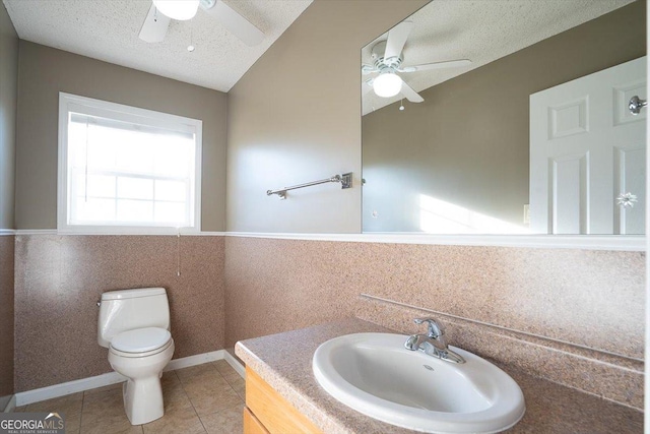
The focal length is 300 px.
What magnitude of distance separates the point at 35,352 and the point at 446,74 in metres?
3.06

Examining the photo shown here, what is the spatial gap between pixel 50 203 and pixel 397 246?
8.16ft

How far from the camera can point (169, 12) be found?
1366mm

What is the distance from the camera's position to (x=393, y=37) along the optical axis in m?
1.28

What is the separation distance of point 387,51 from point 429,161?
21.1 inches

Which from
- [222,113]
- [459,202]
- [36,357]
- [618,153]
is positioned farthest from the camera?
[222,113]

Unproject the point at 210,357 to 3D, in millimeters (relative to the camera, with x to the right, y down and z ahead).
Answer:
(-1048, 1285, 2777)

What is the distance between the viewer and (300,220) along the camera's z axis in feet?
6.10

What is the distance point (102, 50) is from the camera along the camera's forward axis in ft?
7.36

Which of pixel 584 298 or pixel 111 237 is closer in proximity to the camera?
pixel 584 298

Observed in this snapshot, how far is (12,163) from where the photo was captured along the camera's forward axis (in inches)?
78.7

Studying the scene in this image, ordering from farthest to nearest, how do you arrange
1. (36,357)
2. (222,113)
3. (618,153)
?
1. (222,113)
2. (36,357)
3. (618,153)

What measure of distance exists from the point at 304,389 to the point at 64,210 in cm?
245

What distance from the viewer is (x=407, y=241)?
3.90ft

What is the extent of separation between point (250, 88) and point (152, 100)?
864 millimetres

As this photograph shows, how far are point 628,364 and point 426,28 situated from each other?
1188 mm

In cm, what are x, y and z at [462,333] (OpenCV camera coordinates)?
(43, 37, 96)

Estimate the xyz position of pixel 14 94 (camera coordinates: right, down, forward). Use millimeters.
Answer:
(-2069, -820, 2020)

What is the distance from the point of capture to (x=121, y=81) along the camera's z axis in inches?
96.7

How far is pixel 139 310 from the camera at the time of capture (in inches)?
91.4

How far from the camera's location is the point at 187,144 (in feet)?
9.16

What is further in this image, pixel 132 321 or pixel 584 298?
pixel 132 321
